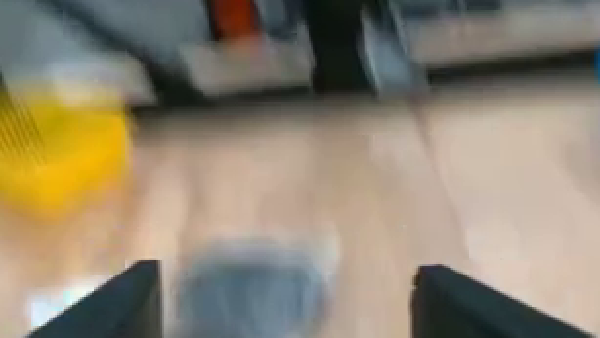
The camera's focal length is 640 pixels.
Okay, the point at <393, 241> versus the blurred dark grey round disc at <239, 335>: which one's closer to the camera? -> The blurred dark grey round disc at <239, 335>.
How far into the scene is the point at <6, 321>, counting from the camera? -> 39.9 cm.
What's the depth of the point at <253, 157> in this frame? -> 56.4 cm.
Estimate how far from the lens the point at <397, 84> is. -> 62.4 cm.
Is the camera more than 63 cm away from the point at <344, 239>? Answer yes or no. -> No.
If you stretched a string from the blurred dark grey round disc at <239, 335> straight to the point at <393, 241>, how long would it be? -> 13.2 cm.
What's the straight distance from the point at <397, 84> over to the point at <174, 329>? -> 34.8 cm.
the depth at the point at <174, 329>? -> 37.6 cm.
